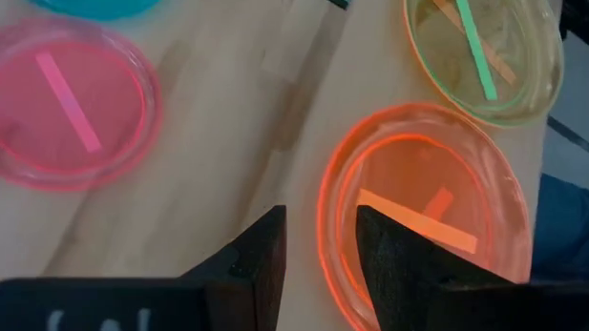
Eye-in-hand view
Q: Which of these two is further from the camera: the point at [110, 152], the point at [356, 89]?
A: The point at [110, 152].
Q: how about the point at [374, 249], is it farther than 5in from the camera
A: Nope.
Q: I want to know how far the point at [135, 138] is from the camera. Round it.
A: 11in.
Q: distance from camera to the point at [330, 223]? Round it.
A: 7in.
